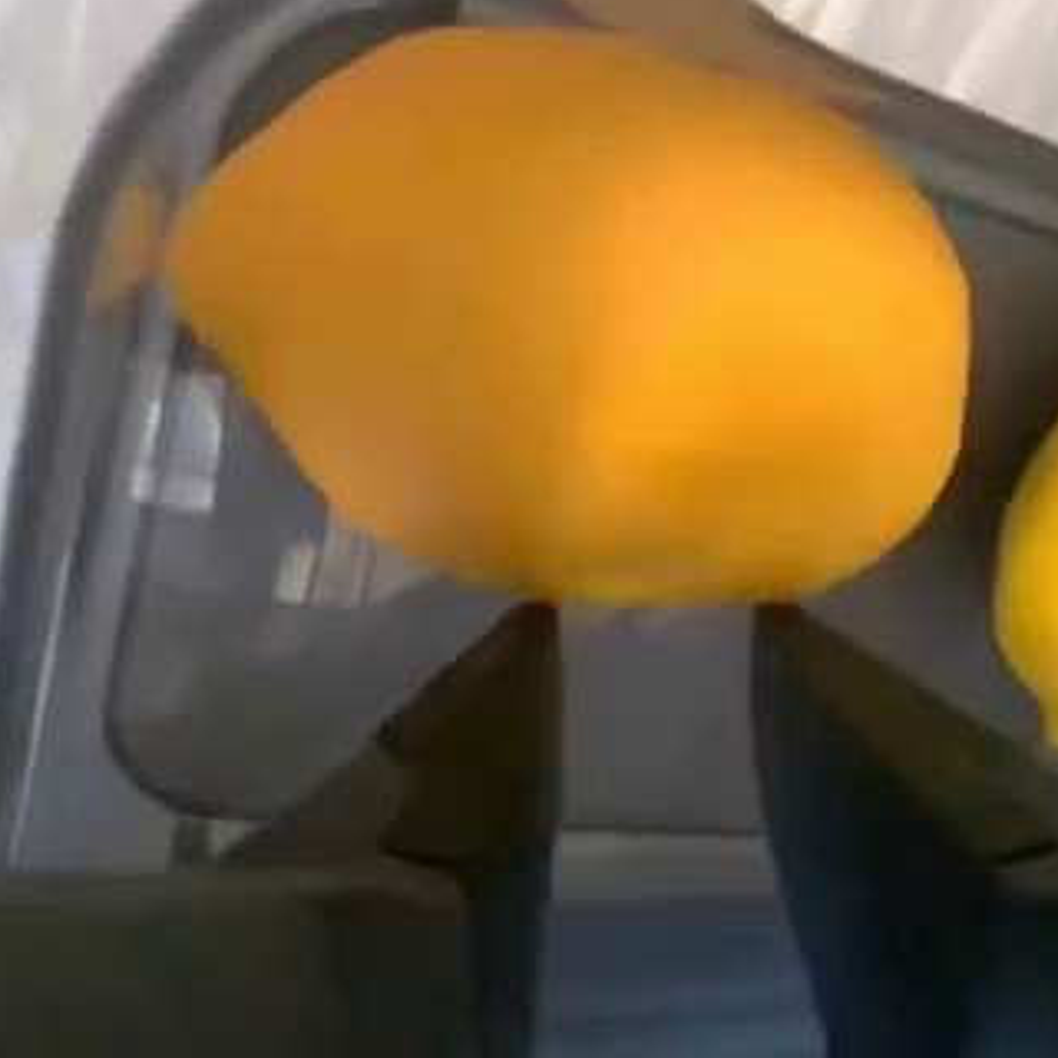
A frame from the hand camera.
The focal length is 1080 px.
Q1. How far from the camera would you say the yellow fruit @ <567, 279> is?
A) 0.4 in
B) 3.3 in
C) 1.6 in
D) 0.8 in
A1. B

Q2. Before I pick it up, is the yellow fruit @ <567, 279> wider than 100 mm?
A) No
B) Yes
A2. A

